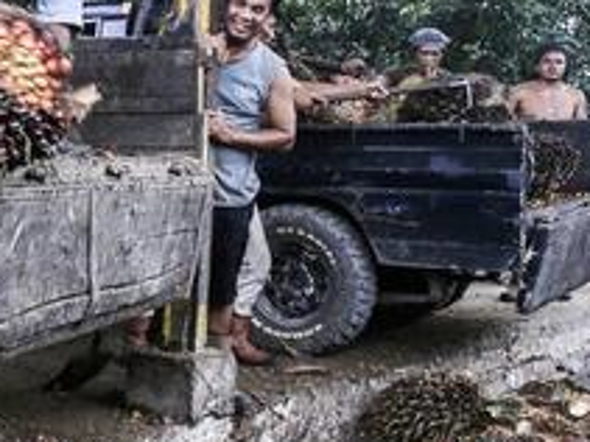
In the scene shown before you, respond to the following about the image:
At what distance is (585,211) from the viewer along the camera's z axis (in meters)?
7.69

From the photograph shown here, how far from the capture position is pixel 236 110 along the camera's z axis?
5627 mm

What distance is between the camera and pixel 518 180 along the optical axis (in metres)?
6.57

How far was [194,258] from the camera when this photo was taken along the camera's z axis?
15.6 feet

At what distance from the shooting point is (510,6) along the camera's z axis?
13.2 meters

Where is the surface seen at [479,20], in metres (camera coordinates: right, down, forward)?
(1.62, -1.88, 13.22)

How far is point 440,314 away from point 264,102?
3.08 m

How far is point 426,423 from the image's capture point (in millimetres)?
5731

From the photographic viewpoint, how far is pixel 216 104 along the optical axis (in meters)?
5.57

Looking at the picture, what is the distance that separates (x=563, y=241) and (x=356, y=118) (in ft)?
3.94

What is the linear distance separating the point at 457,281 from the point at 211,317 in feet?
7.14

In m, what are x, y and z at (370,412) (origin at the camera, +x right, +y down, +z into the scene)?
(0.29, 0.83, 6.00)

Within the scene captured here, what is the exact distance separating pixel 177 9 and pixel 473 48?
876 cm

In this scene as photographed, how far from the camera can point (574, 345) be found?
8.21 meters

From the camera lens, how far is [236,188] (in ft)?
18.2

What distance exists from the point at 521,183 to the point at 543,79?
12.2ft

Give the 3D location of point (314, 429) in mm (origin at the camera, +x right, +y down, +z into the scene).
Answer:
(55, 871, 5714)
